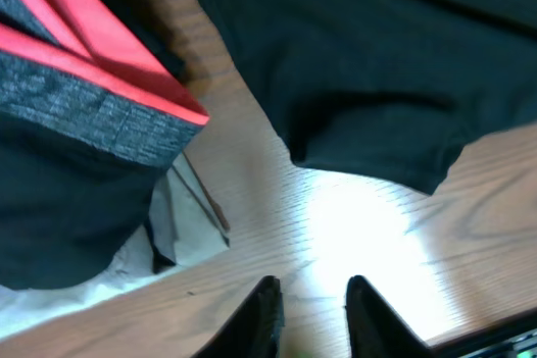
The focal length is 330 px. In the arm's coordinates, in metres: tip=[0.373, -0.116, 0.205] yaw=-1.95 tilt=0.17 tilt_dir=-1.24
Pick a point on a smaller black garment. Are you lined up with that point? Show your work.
Smaller black garment: pixel (57, 215)
Spot straight below the gripper: (282, 132)
Error right in the picture ≈ -0.141 m
Error up in the picture ≈ -0.028 m
Picture right, in the arm's axes = (cos(yaw), sin(yaw)) = (cos(-1.95), sin(-1.95)) = (-0.370, -0.929)
Picture up, in the arm's axes = (-sin(yaw), cos(yaw)) = (0.929, -0.370)
Move = error right * picture right + error up * picture up = -0.141 * (-0.370, -0.929) + (-0.028) * (0.929, -0.370) = (0.026, 0.141) m
Target = tip + move = (0.373, -0.116) + (0.026, 0.141) = (0.399, 0.025) m
Length of the move = sqrt(0.026^2 + 0.141^2) = 0.143 m
Lined up (within 0.02 m)? 0.143 >= 0.02, so no
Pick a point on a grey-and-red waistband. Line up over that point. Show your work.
Grey-and-red waistband: pixel (87, 98)
Spot straight below the gripper: (282, 132)
Error right in the picture ≈ -0.113 m
Error up in the picture ≈ 0.040 m
Picture right, in the arm's axes = (cos(yaw), sin(yaw)) = (cos(-1.95), sin(-1.95)) = (-0.370, -0.929)
Picture up, in the arm's axes = (-sin(yaw), cos(yaw)) = (0.929, -0.370)
Move = error right * picture right + error up * picture up = -0.113 * (-0.370, -0.929) + 0.040 * (0.929, -0.370) = (0.079, 0.090) m
Target = tip + move = (0.373, -0.116) + (0.079, 0.090) = (0.452, -0.026) m
Length of the move = sqrt(0.079^2 + 0.090^2) = 0.120 m
Lined up already (within 0.02 m)? 0.120 >= 0.02, so no
